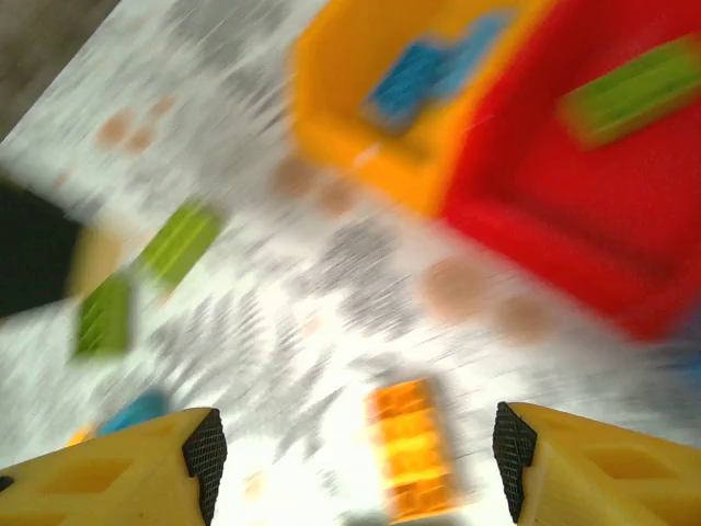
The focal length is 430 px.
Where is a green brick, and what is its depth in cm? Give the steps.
Position in the image: (658, 81)
Edges: (624, 65), (652, 119)
Size in the image = √((652 - 624)² + (119 - 65)²) = 61 px
Real size ≈ 3.5 cm
Distance = focal length × real size / size in the image = 430 × 3.5 / 61 = 24.7 cm
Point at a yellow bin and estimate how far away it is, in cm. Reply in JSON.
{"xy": [354, 41], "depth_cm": 28.1}
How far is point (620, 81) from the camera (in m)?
0.24
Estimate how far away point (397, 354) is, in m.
0.25
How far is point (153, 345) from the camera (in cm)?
31.2
